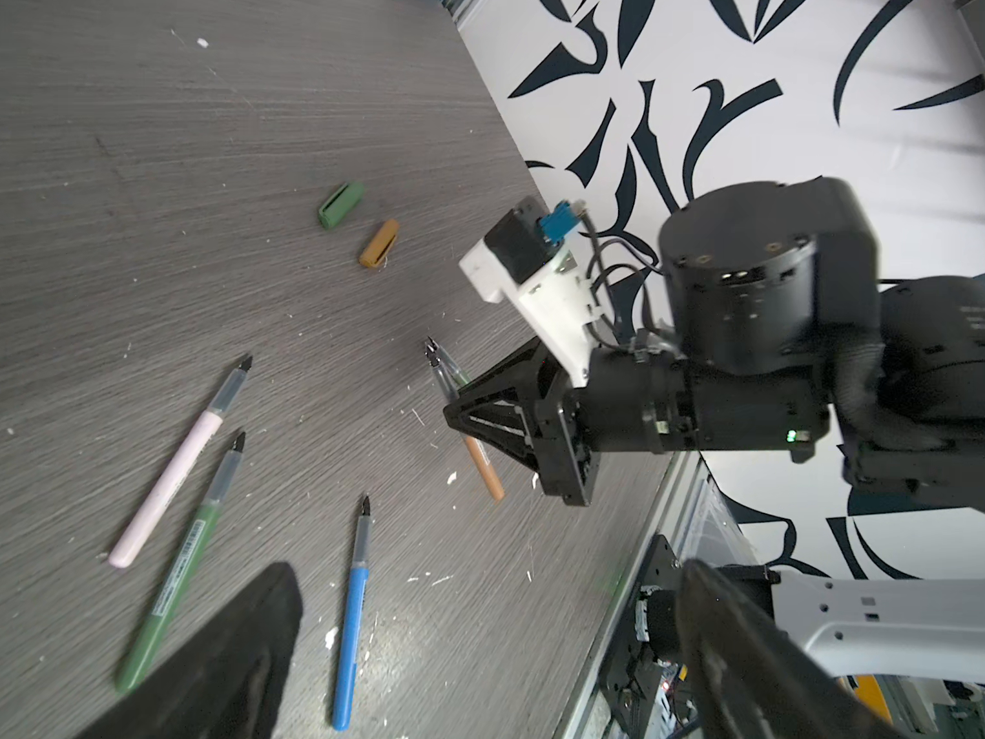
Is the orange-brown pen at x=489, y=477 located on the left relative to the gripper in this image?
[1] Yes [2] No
2

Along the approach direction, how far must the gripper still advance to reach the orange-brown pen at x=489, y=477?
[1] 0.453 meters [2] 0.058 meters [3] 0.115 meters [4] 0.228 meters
4

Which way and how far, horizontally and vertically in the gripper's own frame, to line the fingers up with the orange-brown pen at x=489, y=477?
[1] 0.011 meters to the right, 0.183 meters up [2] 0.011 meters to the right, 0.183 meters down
2

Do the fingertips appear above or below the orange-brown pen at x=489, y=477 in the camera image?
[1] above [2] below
2

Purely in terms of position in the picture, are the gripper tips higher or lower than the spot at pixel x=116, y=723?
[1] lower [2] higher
2

